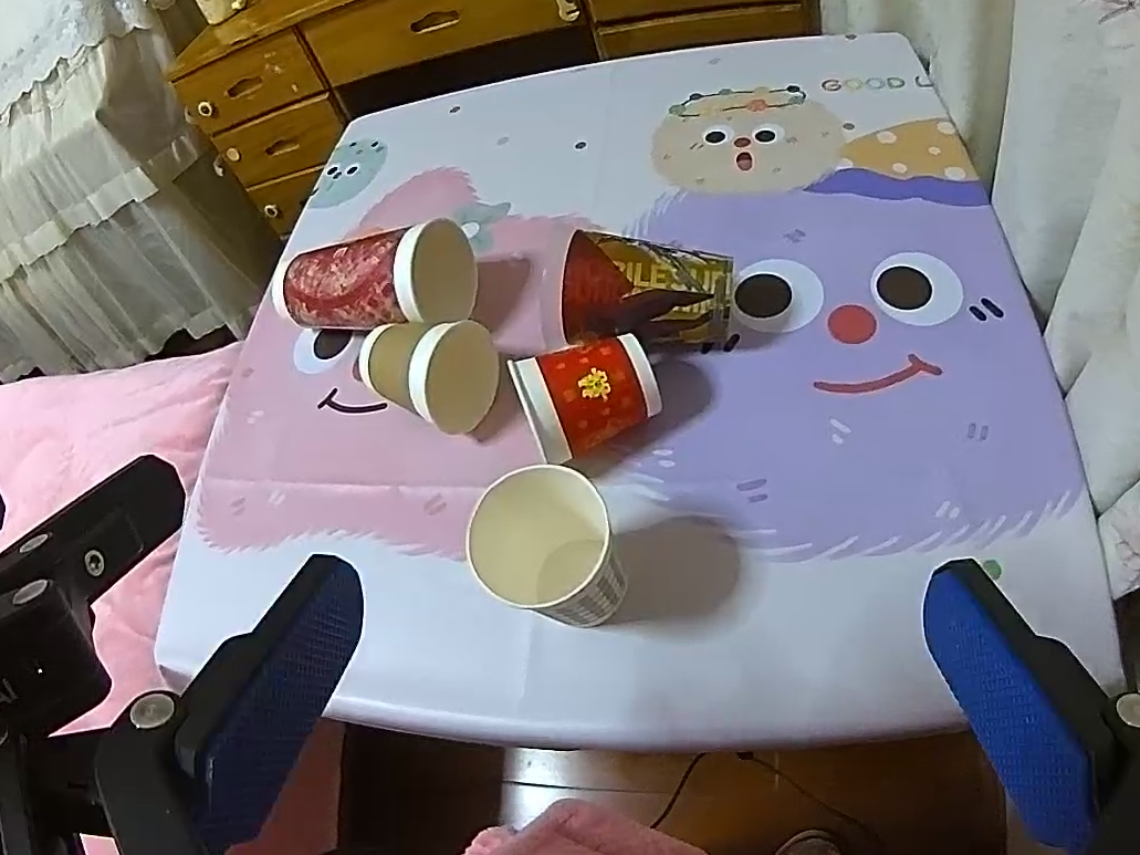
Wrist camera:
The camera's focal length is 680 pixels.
If this photo were flipped upside down, would the dark patterned cup located at <649, 289> appear below the white cup located at <544, 546>?
Answer: Yes.
If the camera image were flipped horizontally, on which side of the small red cup located at <588, 394> would the tall red cup located at <378, 275> appear, right or left?
Answer: Right.
In the camera's view, which way would the dark patterned cup located at <649, 289> need to slide to line up with the tall red cup located at <378, 275>: left or right?
Answer: Left.
